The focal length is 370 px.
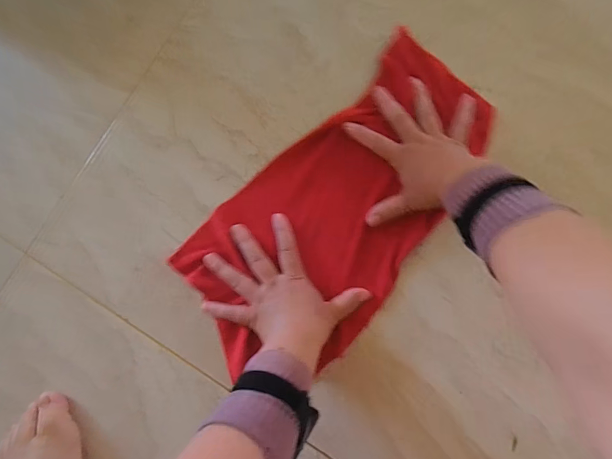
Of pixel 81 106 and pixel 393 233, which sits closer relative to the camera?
pixel 393 233

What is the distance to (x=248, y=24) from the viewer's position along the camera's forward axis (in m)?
0.48

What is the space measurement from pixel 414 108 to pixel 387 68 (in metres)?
0.06

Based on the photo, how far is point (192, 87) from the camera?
18.83 inches

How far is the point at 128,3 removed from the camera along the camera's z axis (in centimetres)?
51.2

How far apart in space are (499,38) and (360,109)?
0.627ft

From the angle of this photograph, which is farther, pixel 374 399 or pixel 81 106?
pixel 81 106

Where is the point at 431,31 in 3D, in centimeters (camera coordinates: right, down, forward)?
(15.9, -24.9, 46.8)

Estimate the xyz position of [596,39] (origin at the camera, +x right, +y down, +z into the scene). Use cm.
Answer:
(34.8, -22.7, 44.4)

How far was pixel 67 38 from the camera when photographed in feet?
1.67

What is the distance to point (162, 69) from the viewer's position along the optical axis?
484mm

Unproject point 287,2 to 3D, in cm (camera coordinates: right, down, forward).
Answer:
(-2.4, -29.7, 48.4)

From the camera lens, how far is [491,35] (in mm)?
456

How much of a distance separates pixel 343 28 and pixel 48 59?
15.74 inches

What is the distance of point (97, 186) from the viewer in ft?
1.56

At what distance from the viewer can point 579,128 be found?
437mm

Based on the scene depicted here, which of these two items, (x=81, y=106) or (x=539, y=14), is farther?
(x=81, y=106)

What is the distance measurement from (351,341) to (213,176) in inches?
10.30

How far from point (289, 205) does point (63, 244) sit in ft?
0.96

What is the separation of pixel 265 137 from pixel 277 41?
0.423ft

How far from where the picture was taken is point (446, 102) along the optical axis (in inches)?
17.53
